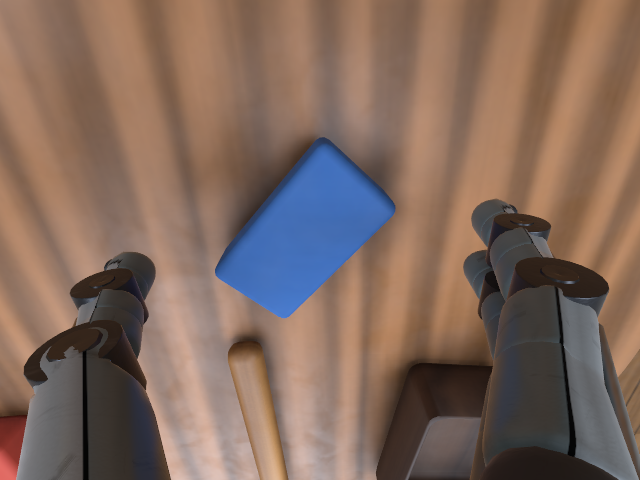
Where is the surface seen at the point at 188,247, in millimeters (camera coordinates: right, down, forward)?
(-79, 4, 180)

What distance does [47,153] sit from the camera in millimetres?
154

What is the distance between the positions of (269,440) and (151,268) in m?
0.186

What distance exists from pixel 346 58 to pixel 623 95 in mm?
143

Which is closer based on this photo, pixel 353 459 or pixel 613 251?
pixel 613 251

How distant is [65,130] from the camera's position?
150 mm

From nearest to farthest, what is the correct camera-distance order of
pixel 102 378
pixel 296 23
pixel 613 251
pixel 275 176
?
1. pixel 102 378
2. pixel 296 23
3. pixel 275 176
4. pixel 613 251

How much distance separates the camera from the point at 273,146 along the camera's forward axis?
157 mm

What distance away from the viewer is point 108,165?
15.8 cm

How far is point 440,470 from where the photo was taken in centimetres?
28.9

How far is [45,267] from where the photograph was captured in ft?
0.598

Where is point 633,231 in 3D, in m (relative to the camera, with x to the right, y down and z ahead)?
(0.195, -0.005, 0.187)

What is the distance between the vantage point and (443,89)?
14.8cm

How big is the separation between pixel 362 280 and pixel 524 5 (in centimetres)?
15.8

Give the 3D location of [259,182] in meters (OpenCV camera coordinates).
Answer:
(-0.033, -0.032, 0.165)

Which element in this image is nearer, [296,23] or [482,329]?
[296,23]

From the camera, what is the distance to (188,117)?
149 mm

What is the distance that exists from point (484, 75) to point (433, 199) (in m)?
0.064

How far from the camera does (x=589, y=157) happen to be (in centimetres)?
16.6

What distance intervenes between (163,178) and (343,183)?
3.89 inches

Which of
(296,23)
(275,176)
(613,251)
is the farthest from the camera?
(613,251)

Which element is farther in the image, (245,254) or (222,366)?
(222,366)

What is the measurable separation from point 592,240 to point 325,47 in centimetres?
19.7
